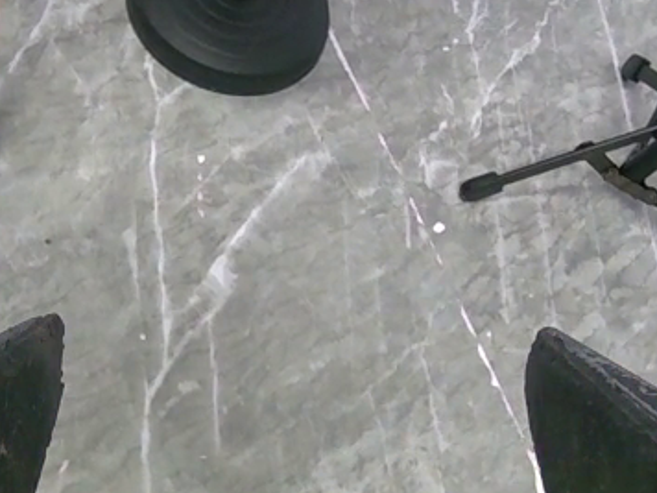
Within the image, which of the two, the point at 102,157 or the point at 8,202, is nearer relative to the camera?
the point at 8,202

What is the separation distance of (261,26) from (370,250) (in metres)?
0.130

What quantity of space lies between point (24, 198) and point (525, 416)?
257 mm

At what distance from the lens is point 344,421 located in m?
0.360

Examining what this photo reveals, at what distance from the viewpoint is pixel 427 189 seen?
42.9 cm

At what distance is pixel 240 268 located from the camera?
0.374m

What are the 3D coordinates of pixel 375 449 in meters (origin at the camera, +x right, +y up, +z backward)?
(0.021, -0.091, -0.359)

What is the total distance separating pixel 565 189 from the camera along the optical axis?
46.1cm

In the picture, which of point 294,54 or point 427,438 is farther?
point 294,54

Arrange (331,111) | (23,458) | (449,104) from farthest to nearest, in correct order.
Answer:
(449,104)
(331,111)
(23,458)

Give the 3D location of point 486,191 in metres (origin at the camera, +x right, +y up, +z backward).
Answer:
(0.085, 0.030, -0.431)

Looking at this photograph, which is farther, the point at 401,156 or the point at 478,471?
the point at 401,156

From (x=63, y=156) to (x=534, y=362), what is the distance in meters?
0.283

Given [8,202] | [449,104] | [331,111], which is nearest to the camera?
[8,202]

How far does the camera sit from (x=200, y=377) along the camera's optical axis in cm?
34.8

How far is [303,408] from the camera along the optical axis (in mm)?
357

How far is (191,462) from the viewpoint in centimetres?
33.2

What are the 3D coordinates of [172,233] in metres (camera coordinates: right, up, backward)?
(-0.073, 0.006, -0.371)

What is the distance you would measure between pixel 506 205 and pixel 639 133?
0.079m

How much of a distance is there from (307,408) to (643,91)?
0.319 meters

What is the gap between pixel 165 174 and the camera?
1.252ft

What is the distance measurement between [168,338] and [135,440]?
46 mm

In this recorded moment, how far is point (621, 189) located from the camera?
1.557ft
